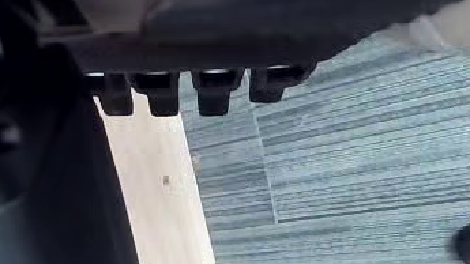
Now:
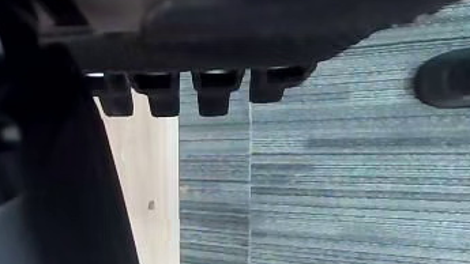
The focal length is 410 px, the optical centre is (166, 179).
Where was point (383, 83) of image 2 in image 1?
hidden
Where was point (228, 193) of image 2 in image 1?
[240, 152]
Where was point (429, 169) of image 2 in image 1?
[438, 76]
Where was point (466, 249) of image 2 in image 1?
out of view
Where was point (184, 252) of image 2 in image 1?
[210, 220]
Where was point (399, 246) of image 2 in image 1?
[425, 164]
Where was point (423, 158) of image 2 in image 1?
[429, 67]
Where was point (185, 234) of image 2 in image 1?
[207, 203]
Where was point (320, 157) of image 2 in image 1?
[324, 92]
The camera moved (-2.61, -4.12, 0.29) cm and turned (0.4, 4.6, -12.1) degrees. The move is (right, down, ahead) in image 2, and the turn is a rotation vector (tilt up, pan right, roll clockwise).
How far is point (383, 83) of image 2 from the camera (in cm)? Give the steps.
In image 1: hidden, so can't triangulate
Estimated depth ≈ 53.7 cm
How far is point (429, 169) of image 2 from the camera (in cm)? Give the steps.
In image 1: (438, 76)
Lens distortion: small
Without the rotation = (438, 76) rotated by (-0.4, -4.6, 12.1) degrees = (407, 137)
Parallax in y = 137 - 169 = -32 px
Pixels from centre = 137 - 179 = -42 px
Depth = (focal length × move down - pixels from centre × move ahead) / parallax = (410 × (-4.12) - (-42) × 0.29) / (-32) = (-1689.2 - (-12.18)) / (-32) = -1677.02 / (-32) = 52.4 cm
